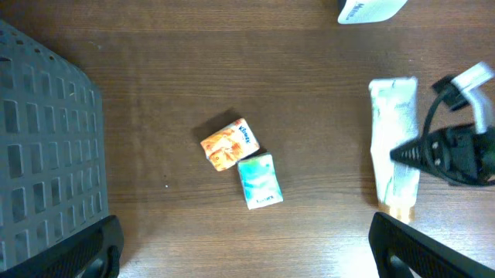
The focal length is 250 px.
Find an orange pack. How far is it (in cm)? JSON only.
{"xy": [230, 144], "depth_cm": 37.3}
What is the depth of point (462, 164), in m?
0.277
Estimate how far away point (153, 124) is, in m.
0.392
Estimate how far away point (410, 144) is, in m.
0.341
